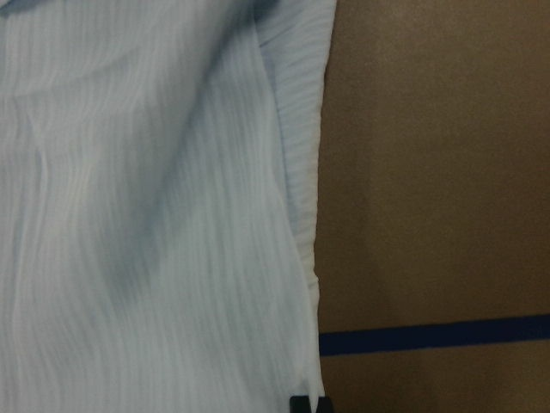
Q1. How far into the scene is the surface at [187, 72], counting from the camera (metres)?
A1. 0.170

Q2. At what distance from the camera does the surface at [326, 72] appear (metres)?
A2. 0.165

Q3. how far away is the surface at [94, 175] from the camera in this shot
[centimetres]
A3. 17.6

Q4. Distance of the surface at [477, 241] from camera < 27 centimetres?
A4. Yes.

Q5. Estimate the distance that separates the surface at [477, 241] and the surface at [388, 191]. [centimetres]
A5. 3.9

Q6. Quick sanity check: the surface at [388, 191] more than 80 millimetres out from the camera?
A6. Yes.

